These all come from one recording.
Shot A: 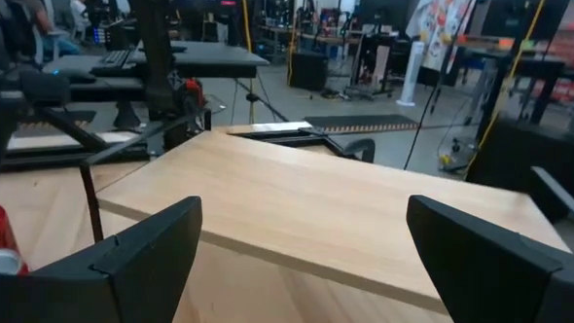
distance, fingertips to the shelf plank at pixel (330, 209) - 0.19 m
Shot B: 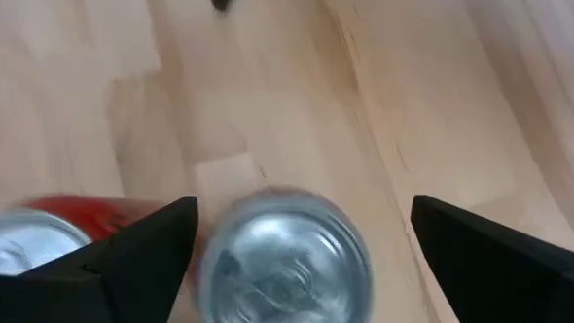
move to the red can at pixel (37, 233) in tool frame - left: 0.09 m, down: 0.00 m, back: 0.01 m
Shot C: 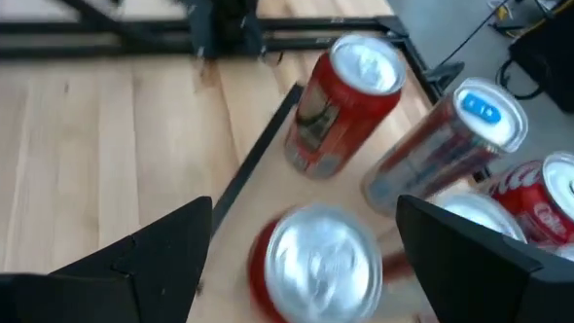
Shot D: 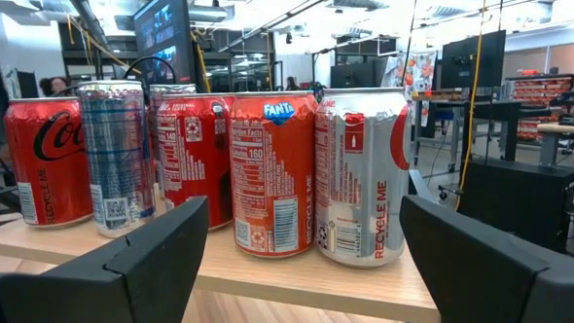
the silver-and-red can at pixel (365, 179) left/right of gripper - right
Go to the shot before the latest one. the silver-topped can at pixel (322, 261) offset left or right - right: 0.01 m
